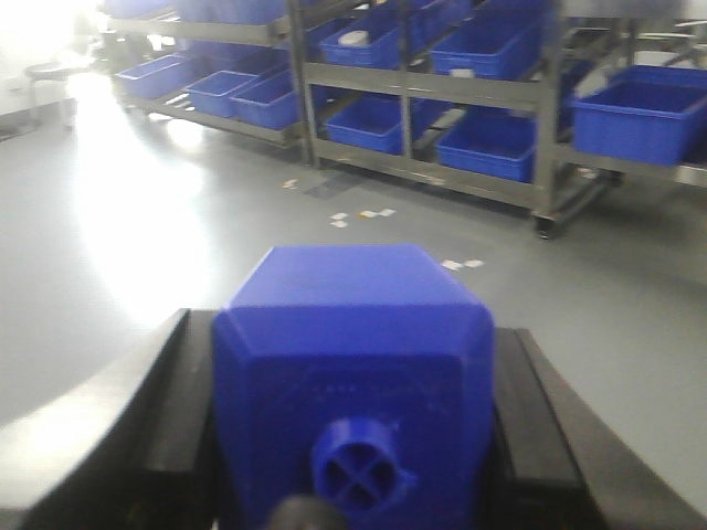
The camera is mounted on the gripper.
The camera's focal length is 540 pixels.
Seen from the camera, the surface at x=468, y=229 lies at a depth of 7.4ft.
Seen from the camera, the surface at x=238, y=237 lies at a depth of 7.9ft.
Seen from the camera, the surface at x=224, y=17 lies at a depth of 9.9ft.
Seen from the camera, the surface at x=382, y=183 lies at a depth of 9.1ft.
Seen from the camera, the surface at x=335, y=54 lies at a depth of 8.6ft.
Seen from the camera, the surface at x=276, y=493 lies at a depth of 0.3ft.
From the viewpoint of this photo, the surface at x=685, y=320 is 5.3ft away.
